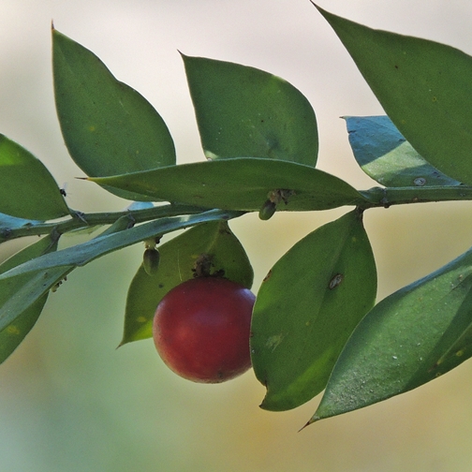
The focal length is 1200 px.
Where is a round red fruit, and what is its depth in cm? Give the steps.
Position in the image: (205, 329)
Edge pixels: (197, 381), (212, 277)
Span in the image = √((212 - 197)² + (381 - 277)²) = 105 px
Physical span ≈ 1.2 cm
Distance from the camera = focal length × physical span / span in the image = 1200 × 1.2 / 105 = 13.7 cm
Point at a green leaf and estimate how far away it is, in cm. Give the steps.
Position in the image: (241, 184)
Edge pixels: (92, 179), (360, 194)
Span in the image = √((360 - 92)² + (194 - 179)²) = 268 px
Physical span ≈ 2.5 cm
Distance from the camera = focal length × physical span / span in the image = 1200 × 2.5 / 268 = 11.2 cm
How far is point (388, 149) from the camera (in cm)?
13.3
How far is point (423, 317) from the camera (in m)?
0.113
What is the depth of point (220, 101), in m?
0.126
